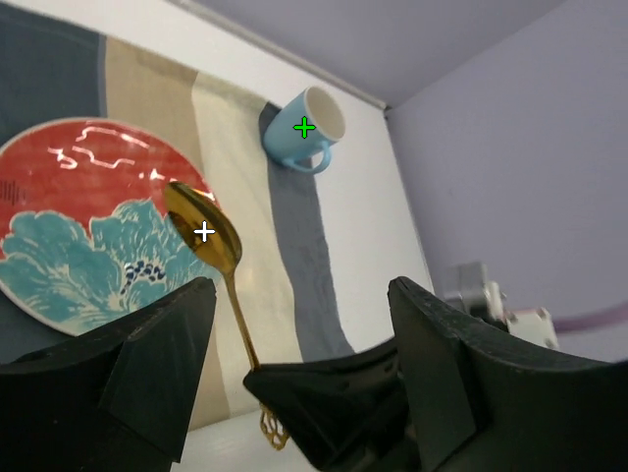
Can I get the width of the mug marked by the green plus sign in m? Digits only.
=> 0.115
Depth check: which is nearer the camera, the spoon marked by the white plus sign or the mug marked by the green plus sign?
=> spoon
